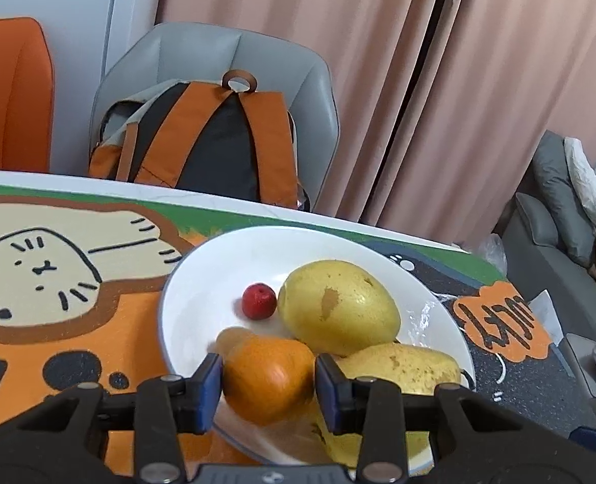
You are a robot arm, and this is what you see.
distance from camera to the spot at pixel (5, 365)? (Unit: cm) 16.7
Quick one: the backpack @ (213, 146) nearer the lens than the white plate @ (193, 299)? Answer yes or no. no
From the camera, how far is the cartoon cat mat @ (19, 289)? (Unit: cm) 21.6
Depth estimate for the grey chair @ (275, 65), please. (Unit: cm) 69.2
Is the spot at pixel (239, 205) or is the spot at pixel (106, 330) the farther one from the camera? spot at pixel (239, 205)
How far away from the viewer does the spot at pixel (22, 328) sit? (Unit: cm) 19.2
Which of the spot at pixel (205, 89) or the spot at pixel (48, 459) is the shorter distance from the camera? spot at pixel (48, 459)
